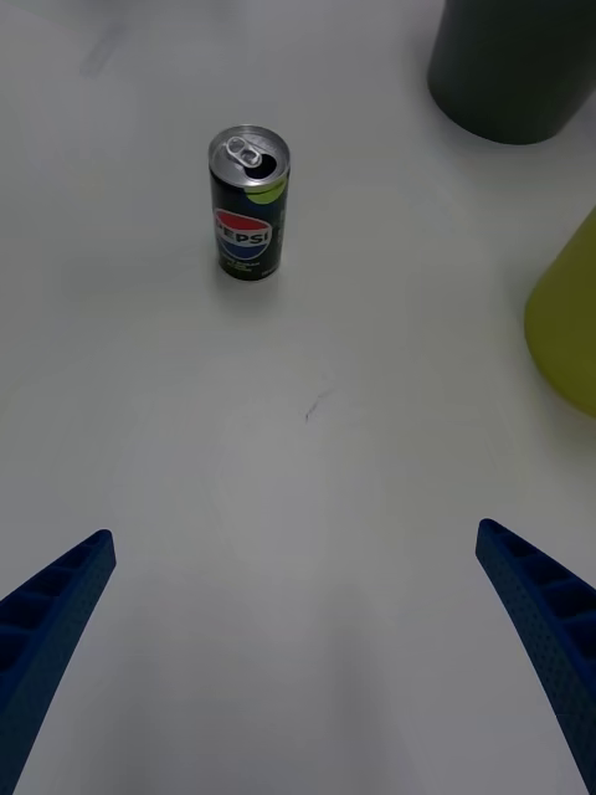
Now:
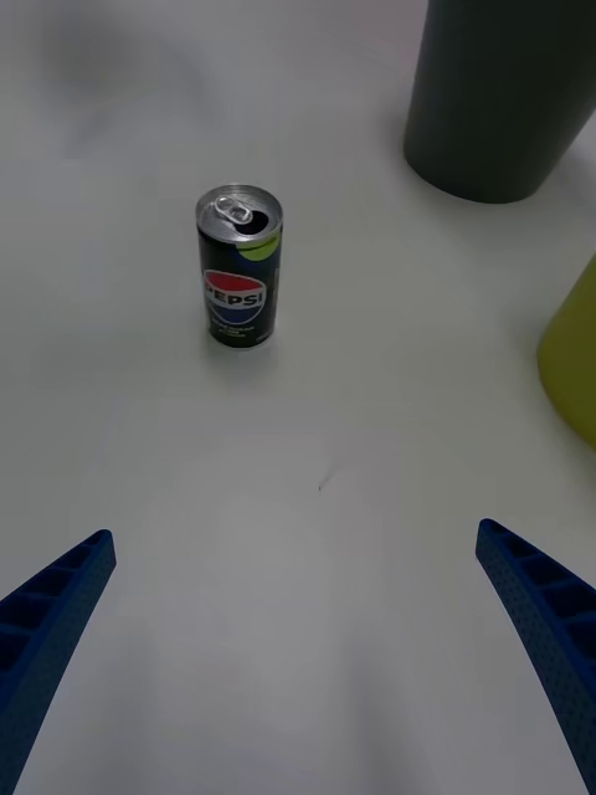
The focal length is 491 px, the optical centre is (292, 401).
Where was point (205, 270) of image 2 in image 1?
[216, 208]
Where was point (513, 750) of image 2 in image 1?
[443, 634]
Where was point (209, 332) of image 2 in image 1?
[218, 263]
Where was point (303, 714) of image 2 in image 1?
[277, 594]
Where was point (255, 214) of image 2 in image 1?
[264, 157]
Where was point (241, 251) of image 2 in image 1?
[249, 195]
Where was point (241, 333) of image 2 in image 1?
[248, 268]
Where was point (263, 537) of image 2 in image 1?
[255, 452]
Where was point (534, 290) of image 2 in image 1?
[535, 240]
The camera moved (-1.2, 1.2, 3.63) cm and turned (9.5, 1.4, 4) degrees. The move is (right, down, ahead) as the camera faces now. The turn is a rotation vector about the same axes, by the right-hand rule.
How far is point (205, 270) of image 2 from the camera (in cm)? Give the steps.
Match in image 1: (216, 208)
Lens distortion: small
Corrected for the turn = (216, 208) rotated by (-9.5, -1.4, -4) degrees = (198, 302)
Shift in y = 302 - 270 = 32 px
Pixels from centre = 302 - 401 = -99 px
Depth = (focal length * move down - pixels from centre * move ahead) / shift = (491 * 1.2 - (-99) * 3.63) / 32 = (589.2 - (-359.37)) / 32 = 948.57 / 32 = 29.6 cm
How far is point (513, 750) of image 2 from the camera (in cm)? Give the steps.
Match in image 1: (443, 634)
Lens distortion: too large to triangulate
Depth by eye: about 24.6 cm
